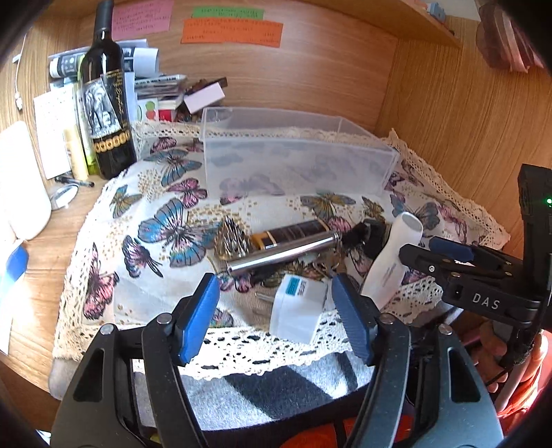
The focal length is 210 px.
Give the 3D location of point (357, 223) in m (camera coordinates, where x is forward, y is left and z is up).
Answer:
(0.236, -0.096, 0.000)

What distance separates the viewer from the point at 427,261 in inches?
5.12

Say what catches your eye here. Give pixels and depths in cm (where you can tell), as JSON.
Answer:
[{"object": "wine bottle", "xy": [107, 93]}, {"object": "butterfly cloth", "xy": [165, 220], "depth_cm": 19.2}, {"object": "white cylinder", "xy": [20, 186]}, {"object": "gold spiky ornament", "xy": [231, 241], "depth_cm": 16.1}, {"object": "white plug adapter", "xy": [296, 310], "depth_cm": 11.2}, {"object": "clear plastic box", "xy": [296, 155]}]

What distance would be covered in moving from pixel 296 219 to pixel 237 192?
0.07 metres

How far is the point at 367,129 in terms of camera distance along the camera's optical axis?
524 mm

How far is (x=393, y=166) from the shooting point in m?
0.26

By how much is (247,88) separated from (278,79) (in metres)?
0.07

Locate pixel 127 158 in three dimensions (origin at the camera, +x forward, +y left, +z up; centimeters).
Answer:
(25.5, 22.6, 9.8)

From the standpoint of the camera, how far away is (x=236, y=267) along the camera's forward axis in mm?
155

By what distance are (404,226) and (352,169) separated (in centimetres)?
9.9

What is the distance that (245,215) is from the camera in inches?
8.44

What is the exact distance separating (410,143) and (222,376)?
0.55 m

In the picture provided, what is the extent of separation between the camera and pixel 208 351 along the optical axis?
11.0 cm

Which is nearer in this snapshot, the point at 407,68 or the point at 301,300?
the point at 301,300

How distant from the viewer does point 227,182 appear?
22.0 centimetres

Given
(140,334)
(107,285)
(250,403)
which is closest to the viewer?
(140,334)

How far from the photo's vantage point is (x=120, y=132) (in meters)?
0.22

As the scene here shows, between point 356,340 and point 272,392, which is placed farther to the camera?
point 272,392
